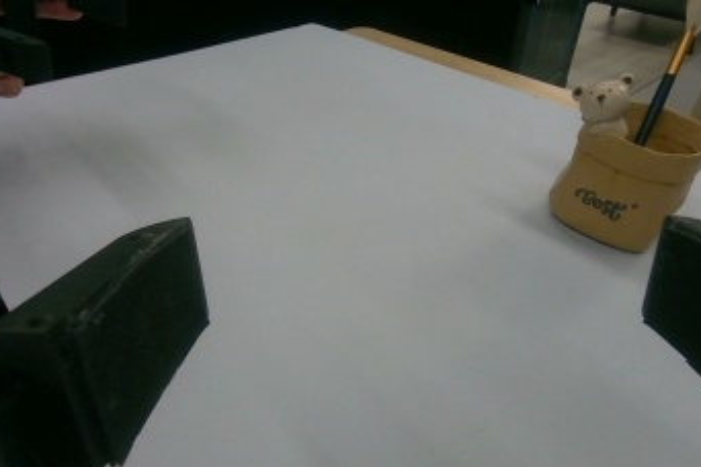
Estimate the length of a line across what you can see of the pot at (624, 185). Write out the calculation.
Real span: about 7.1 cm
Edges: (577, 145), (684, 198)
Span in the image = sqrt((684 - 577)^2 + (198 - 145)^2) = 119 px
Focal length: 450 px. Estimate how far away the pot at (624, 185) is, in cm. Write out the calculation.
Distance = focal length * real span / span in the image = 450 * 7.1 / 119 = 26.8 cm
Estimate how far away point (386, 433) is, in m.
0.206
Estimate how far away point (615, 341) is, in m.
0.246
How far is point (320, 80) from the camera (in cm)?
52.7
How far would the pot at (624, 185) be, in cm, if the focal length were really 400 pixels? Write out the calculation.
Distance = focal length * real span / span in the image = 400 * 7.1 / 119 = 23.9 cm
